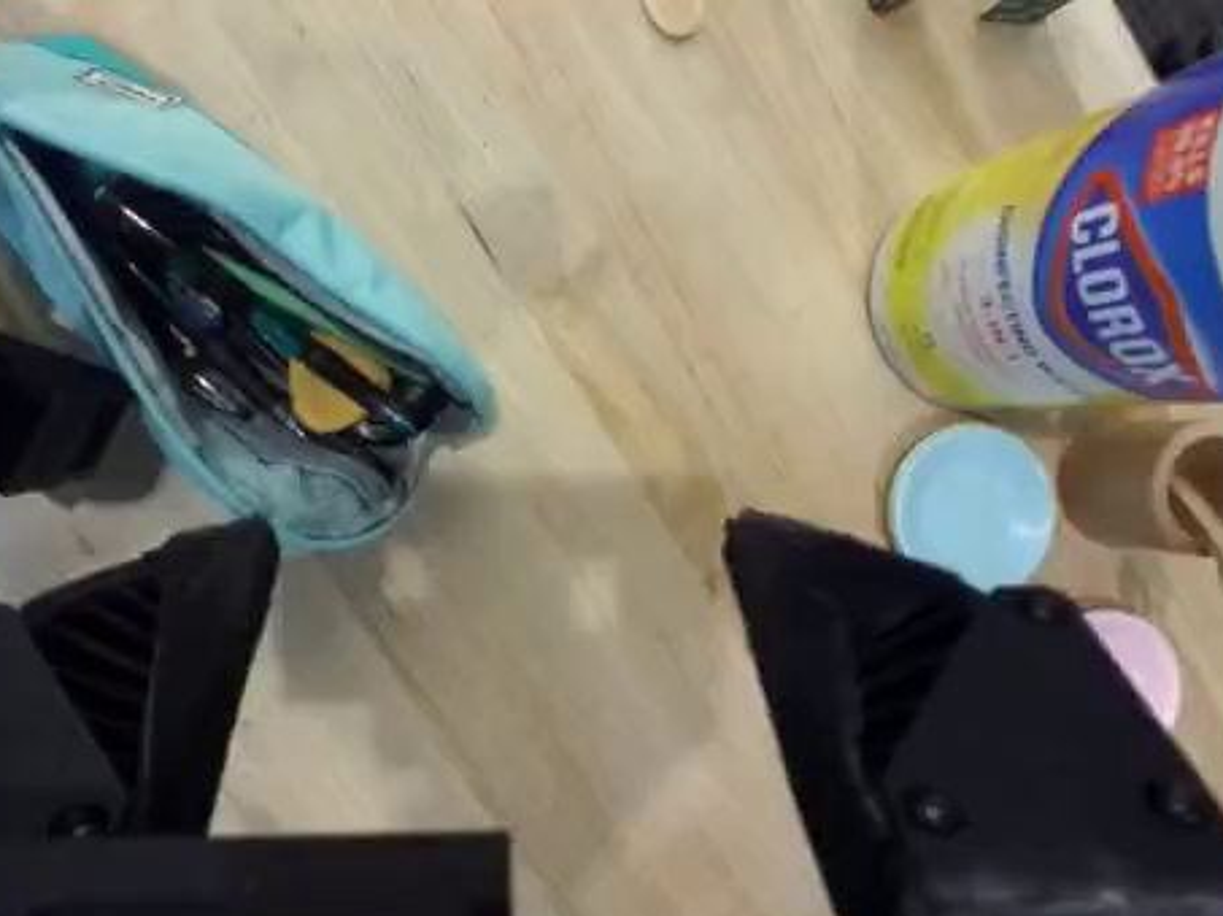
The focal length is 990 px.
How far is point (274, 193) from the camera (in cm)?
33.5
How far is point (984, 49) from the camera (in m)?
0.456
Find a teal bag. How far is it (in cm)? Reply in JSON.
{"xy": [184, 298], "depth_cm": 38.1}
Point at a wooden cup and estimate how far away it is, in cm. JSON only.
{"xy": [1159, 487], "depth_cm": 41.2}
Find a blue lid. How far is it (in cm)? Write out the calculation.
Pixel: (970, 501)
Edges: (898, 467), (1054, 536)
Size in the image = √((1054 − 898)² + (536 − 467)²) = 171 px
True size ≈ 7.9 cm
Distance = focal length × true size / size in the image = 990 × 7.9 / 171 = 45.7 cm
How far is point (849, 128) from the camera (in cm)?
44.9
